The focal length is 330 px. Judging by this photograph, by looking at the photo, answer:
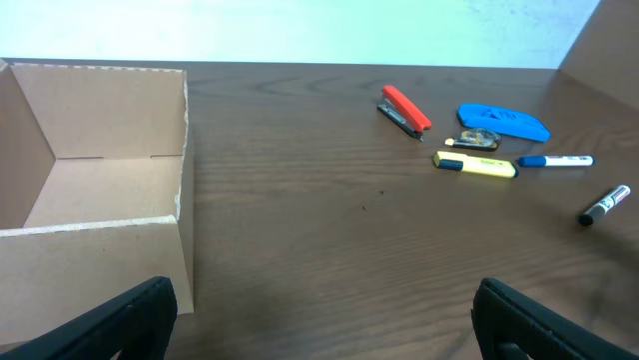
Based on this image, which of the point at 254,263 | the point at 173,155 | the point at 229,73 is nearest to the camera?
the point at 254,263

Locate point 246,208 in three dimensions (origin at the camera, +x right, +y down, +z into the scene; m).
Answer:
(-0.074, 0.027, 0.318)

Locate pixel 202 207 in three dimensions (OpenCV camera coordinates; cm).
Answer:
(-11.5, 2.6, 31.0)

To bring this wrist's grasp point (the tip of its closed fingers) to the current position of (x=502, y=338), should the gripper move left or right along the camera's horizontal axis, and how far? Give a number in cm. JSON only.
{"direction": "right", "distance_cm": 4.7}

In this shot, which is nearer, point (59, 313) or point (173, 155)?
point (59, 313)

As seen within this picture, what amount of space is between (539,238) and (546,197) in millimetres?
93

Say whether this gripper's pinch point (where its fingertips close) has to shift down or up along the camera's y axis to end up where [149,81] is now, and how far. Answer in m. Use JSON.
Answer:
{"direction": "up", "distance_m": 0.124}

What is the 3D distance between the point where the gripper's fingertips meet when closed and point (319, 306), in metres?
0.172

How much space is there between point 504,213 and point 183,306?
354 millimetres

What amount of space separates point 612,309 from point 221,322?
1.152 ft

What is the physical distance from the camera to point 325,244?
301 millimetres

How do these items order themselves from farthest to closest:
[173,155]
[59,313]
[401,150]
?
[401,150] > [173,155] > [59,313]

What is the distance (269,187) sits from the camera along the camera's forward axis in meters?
0.346

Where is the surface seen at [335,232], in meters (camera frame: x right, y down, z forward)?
(0.013, 0.050, 0.315)

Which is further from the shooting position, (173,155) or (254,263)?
(173,155)

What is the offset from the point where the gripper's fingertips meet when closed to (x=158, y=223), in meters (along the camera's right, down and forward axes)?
(-0.083, -0.012, 0.070)

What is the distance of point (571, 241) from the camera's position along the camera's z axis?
36.3cm

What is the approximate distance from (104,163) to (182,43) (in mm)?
295

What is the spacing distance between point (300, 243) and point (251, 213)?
5.8 cm

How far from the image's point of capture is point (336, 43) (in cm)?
63.6

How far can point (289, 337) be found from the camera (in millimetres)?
232

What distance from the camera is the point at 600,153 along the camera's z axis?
1.807 ft

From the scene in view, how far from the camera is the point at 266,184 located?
349mm

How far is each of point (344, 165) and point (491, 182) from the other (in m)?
0.200

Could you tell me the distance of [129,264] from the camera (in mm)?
178

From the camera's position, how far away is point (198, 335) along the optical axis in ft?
0.730
